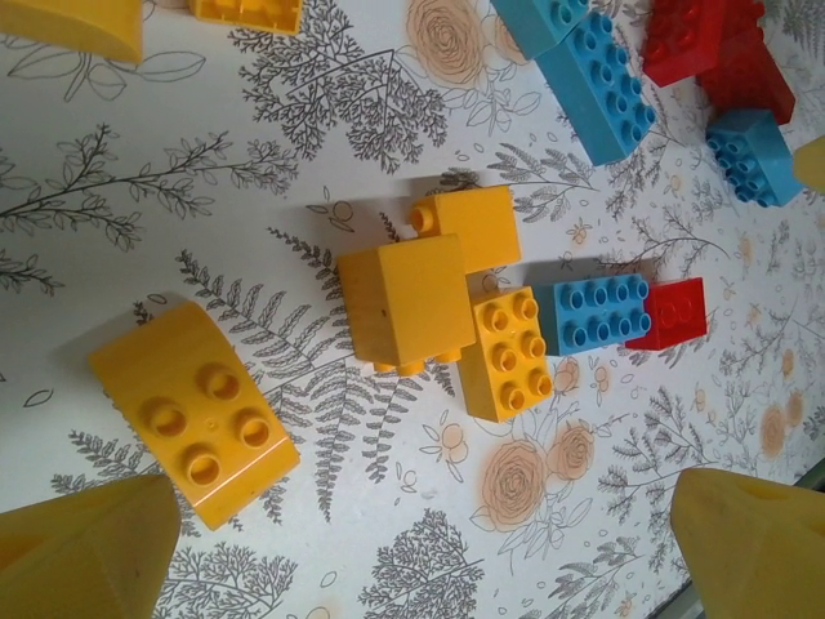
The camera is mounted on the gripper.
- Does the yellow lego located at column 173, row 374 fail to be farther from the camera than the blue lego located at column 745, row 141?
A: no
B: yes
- B: yes
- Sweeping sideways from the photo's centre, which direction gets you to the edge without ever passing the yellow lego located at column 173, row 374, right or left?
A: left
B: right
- B: right
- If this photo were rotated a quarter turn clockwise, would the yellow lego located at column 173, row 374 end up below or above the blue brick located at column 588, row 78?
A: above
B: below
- A: above
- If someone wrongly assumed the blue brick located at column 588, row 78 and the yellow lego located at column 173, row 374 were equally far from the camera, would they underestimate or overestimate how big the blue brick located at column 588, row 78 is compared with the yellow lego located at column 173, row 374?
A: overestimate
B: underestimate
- B: underestimate
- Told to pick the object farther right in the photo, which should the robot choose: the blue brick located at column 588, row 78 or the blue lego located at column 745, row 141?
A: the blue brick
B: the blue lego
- B: the blue lego
